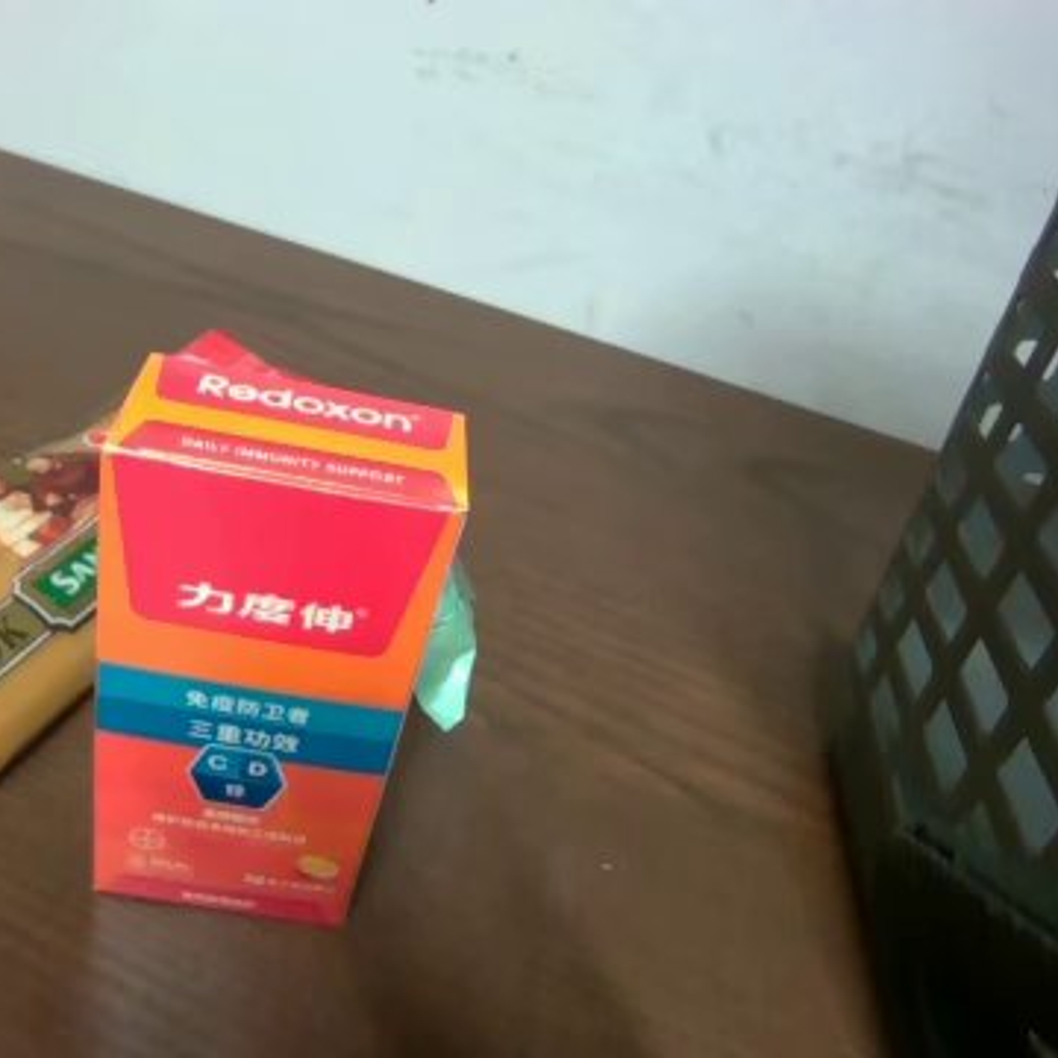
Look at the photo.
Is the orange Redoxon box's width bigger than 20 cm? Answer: Nope.
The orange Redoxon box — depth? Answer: 19.7 cm, roughly.
